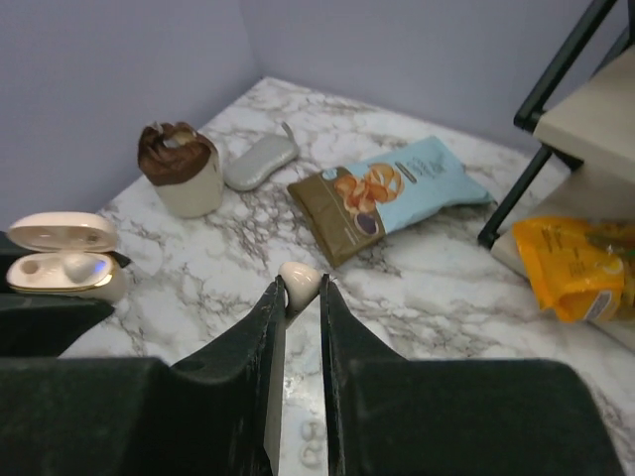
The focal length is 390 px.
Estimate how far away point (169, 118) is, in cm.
81.5
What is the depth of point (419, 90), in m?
0.73
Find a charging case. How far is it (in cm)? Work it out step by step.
Location: (71, 265)
Edges: (65, 295), (67, 212)
Size in the image = √((67 - 65)² + (295 - 212)²) = 83 px
Real size ≈ 4.3 cm
Distance = focal length · real size / size in the image = 390 · 4.3 / 83 = 20.2 cm
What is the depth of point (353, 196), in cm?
60.9
